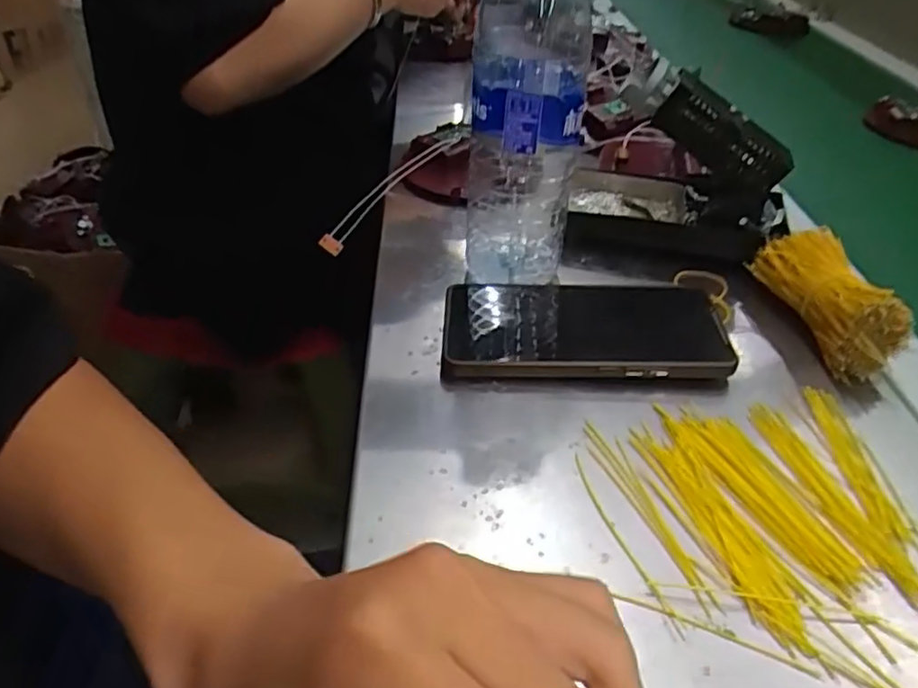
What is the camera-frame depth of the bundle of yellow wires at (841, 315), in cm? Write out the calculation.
Opposite edges: (772, 239), (883, 368)
True size parallel to the image plane ≈ 10.1 cm
Size in pixels = √((883 - 772)² + (368 - 239)²) = 170 px
Focal length ≈ 650 px
Depth = focal length · true size / size in pixels = 650 · 10.1 / 170 = 38.6 cm
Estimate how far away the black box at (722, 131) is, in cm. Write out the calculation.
Opposite edges: (667, 96), (778, 183)
True size parallel to the image plane ≈ 9.2 cm
Size in pixels = √((778 - 667)² + (183 - 96)²) = 141 px
Depth = focal length · true size / size in pixels = 650 · 9.2 / 141 = 42.4 cm
